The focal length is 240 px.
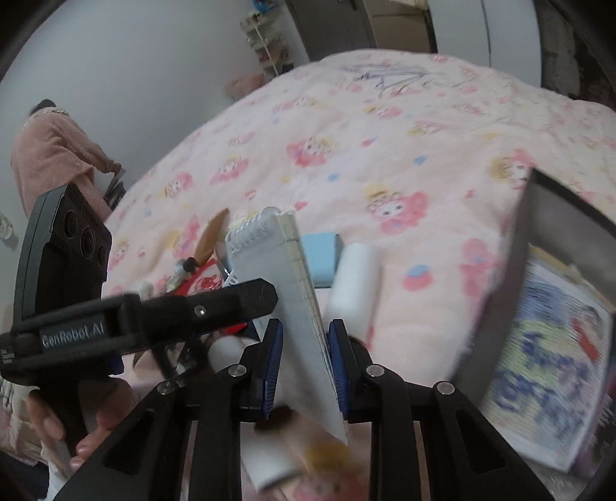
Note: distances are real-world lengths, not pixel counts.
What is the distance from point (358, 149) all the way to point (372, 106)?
0.205 m

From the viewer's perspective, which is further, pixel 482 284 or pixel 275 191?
pixel 275 191

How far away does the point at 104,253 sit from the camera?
0.133 m

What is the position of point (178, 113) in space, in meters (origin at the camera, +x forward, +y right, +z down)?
(1.428, -1.015, -1.202)

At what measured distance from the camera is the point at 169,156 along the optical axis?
66.8 centimetres

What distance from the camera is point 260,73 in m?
1.636

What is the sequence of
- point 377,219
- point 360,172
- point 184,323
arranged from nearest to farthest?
point 184,323, point 377,219, point 360,172

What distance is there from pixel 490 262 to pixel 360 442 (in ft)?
0.648

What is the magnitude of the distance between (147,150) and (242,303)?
1984 mm

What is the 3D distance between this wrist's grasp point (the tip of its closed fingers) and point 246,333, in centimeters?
12.8

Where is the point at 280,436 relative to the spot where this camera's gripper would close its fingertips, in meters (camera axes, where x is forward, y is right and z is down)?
(0.026, -0.021, 0.104)

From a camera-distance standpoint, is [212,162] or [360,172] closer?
[360,172]

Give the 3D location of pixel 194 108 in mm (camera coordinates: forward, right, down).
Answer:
(1499, -907, -1267)

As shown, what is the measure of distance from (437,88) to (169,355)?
0.819m

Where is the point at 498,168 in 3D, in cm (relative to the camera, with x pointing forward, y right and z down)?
(21.9, 25.7, -12.5)

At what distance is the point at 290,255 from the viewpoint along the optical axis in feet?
0.332

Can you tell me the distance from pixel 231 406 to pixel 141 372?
0.888 ft

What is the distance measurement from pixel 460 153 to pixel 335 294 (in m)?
0.272

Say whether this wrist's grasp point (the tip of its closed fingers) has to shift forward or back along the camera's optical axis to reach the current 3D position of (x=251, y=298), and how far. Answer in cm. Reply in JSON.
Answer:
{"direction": "back", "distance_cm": 2.4}

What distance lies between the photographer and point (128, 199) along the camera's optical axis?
591 millimetres

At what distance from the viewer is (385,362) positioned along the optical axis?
0.164 m

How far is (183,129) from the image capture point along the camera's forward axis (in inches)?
60.15

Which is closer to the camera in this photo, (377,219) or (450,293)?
(450,293)

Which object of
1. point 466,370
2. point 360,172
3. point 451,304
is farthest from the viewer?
point 360,172

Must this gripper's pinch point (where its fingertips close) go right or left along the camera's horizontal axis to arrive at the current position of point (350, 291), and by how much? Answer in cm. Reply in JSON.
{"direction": "right", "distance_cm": 3.7}

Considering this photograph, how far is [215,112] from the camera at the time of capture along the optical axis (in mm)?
1635

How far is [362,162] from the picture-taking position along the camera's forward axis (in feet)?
1.117
